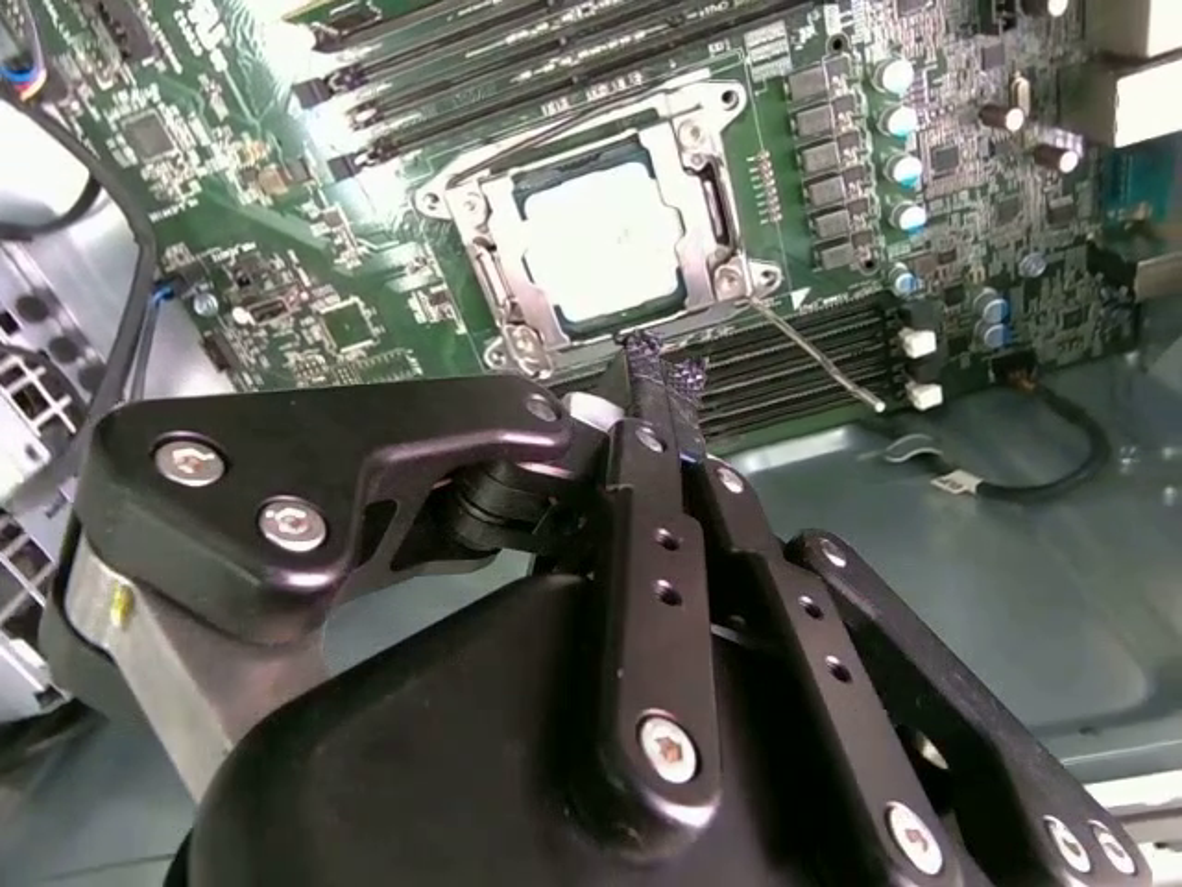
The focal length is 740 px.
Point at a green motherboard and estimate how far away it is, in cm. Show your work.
Pixel: (392, 189)
Edges: (154, 223), (1099, 223)
Apparent span = 1099 − 154 = 945 px
True span ≈ 29.8 cm
Depth = focal length × true span / apparent span = 740 × 29.8 / 945 = 23.3 cm
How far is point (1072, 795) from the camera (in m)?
0.086
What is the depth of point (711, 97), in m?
0.209
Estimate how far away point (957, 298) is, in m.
0.238
